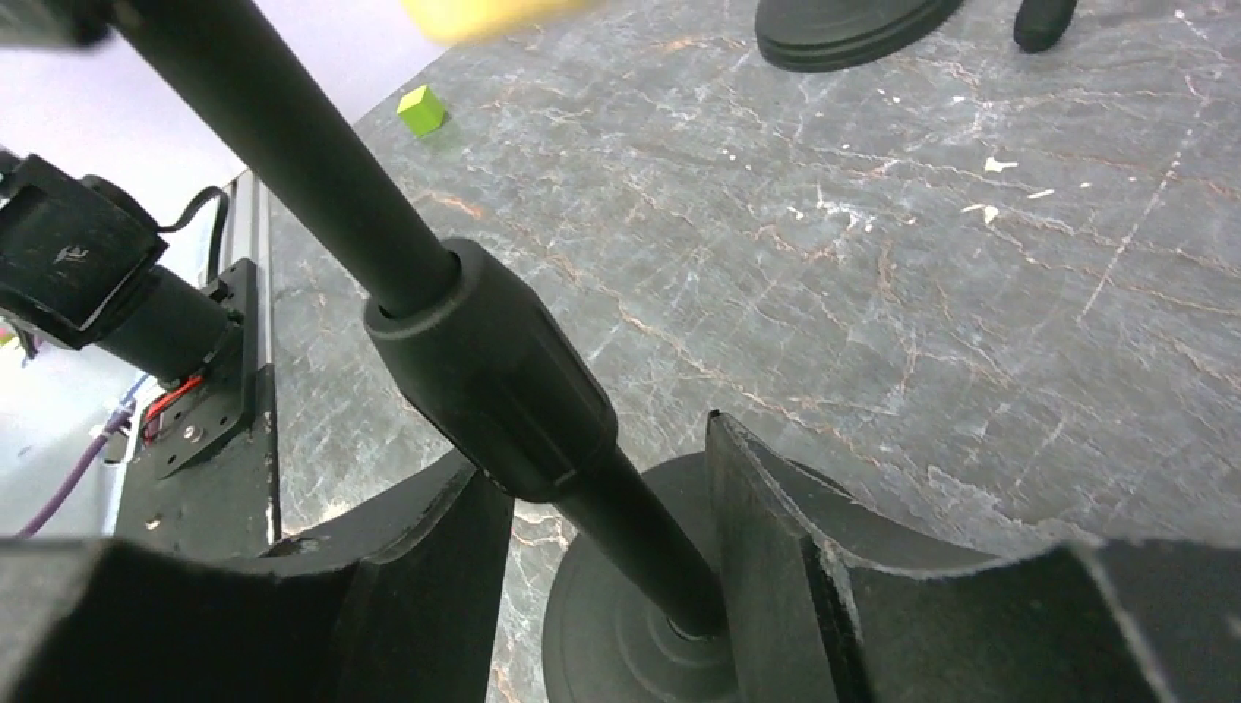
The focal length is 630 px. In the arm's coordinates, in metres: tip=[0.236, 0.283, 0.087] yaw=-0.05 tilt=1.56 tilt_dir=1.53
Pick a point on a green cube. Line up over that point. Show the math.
Green cube: at (420, 109)
Spot straight below the gripper: (715, 545)
Offset right in the image ≈ -0.196 m
Offset up in the image ≈ 0.374 m
Image right, in the arm's axes = (cos(yaw), sin(yaw)) = (cos(-0.05), sin(-0.05)) = (0.999, -0.050)
Image up, in the arm's axes = (-sin(yaw), cos(yaw)) = (0.050, 0.999)
Move = offset right · image right + offset up · image up = -0.196 · (0.999, -0.050) + 0.374 · (0.050, 0.999) = (-0.177, 0.383) m
Target = tip + move = (0.236, 0.283) + (-0.177, 0.383) = (0.059, 0.666) m
Length of the move = √((-0.177)² + 0.383²) = 0.422 m
Lined up before the move (within 0.02 m)? 0.422 ≥ 0.02, so no
